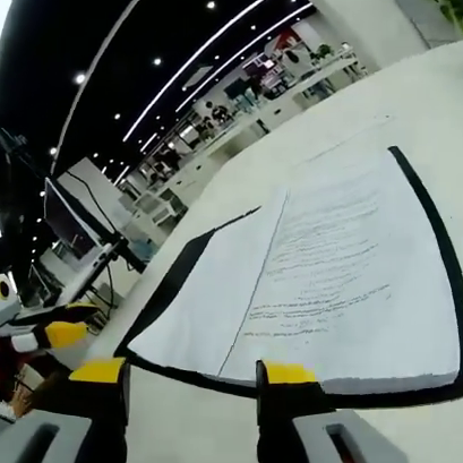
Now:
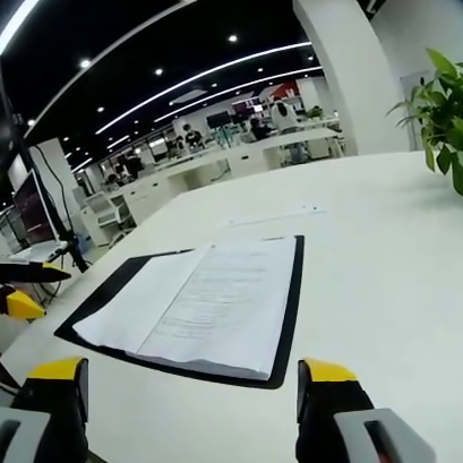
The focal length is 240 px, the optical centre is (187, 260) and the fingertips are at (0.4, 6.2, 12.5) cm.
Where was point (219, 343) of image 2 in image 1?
[362, 332]
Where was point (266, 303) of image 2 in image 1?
[413, 238]
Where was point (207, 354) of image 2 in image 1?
[348, 362]
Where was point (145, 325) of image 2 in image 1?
[227, 326]
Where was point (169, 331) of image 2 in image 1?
[265, 328]
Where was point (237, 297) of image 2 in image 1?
[357, 244]
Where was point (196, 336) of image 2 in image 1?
[315, 328]
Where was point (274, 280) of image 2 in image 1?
[399, 201]
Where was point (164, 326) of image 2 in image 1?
[256, 322]
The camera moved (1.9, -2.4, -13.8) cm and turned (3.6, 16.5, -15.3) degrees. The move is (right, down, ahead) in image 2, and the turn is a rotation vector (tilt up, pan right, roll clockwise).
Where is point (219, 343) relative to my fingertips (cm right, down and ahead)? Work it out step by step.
In image 1: (362, 332)
Lens distortion: too large to triangulate
Estimated depth ≈ 27.5 cm
Right of the camera ≈ 3.8 cm
Down from the camera ≈ 10.0 cm
Offset = (right, down, depth) − fingertips = (3.8, 10.0, 27.5) − (0.4, 6.2, 12.5) = (3.4, 3.8, 15.0) cm
Between the fingers? no
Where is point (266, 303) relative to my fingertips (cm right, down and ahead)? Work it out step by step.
In image 1: (413, 238)
Lens distortion: too large to triangulate
Estimated depth ≈ 30.4 cm
Right of the camera ≈ 10.5 cm
Down from the camera ≈ 5.8 cm
Offset = (right, down, depth) − fingertips = (10.5, 5.8, 30.4) − (0.4, 6.2, 12.5) = (10.1, -0.4, 17.9) cm
Between the fingers? no
